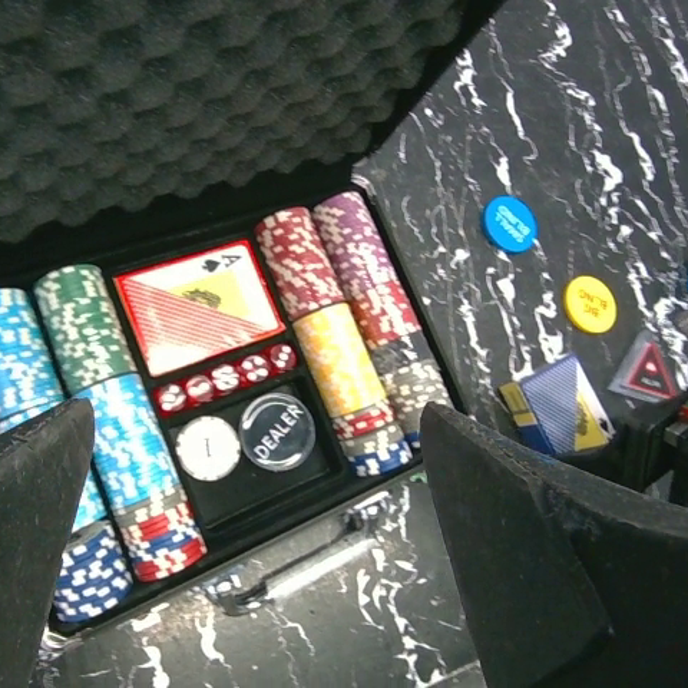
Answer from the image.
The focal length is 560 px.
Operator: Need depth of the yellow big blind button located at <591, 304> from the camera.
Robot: 47.9 cm from the camera.
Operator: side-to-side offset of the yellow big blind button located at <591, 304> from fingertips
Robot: 28.3 cm to the right, more or less.
